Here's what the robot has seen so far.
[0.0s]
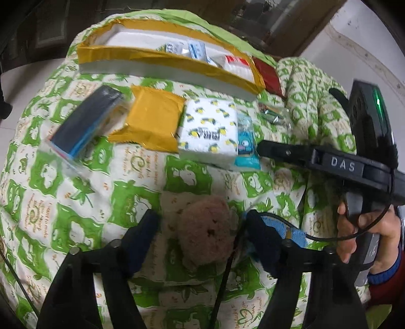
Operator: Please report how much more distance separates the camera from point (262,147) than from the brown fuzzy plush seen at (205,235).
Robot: 5.4 cm
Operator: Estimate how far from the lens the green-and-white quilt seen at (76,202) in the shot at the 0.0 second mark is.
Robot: 9.1 cm
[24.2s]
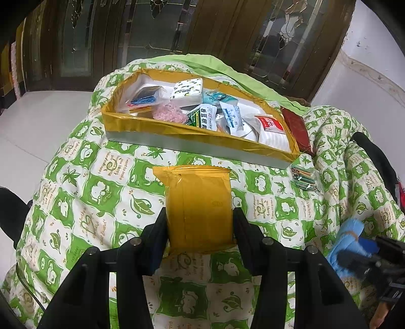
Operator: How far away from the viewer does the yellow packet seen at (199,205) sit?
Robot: 10.4 cm
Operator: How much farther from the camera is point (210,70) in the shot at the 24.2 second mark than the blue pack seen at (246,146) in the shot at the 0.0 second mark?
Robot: 15.5 cm
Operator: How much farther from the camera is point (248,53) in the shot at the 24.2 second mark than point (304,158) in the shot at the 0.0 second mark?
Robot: 66.2 cm
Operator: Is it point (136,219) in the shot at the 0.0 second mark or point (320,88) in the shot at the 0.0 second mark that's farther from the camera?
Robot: point (320,88) in the shot at the 0.0 second mark
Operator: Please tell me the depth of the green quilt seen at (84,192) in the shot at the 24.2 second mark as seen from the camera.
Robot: 13.0 cm
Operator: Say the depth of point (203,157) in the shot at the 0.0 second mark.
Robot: 14.4 cm
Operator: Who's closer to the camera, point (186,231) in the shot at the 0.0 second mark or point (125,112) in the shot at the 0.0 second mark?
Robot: point (186,231) in the shot at the 0.0 second mark
